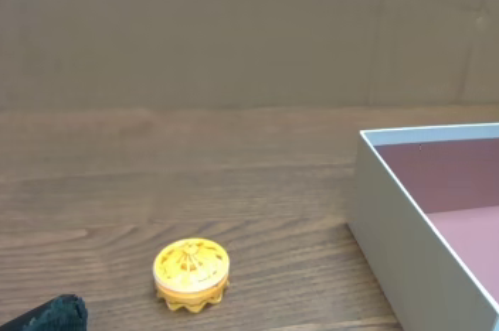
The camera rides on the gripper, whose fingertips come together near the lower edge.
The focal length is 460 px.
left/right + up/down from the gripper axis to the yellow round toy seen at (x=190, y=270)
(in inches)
The alignment correction needed for the yellow round toy seen at (x=190, y=270) in the gripper's frame is 3.2 inches to the left and 5.3 inches down.

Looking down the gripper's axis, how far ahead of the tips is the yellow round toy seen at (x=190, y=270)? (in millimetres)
Counting only the direction the gripper points, the yellow round toy seen at (x=190, y=270) is ahead of the jaw tips by 175 millimetres.

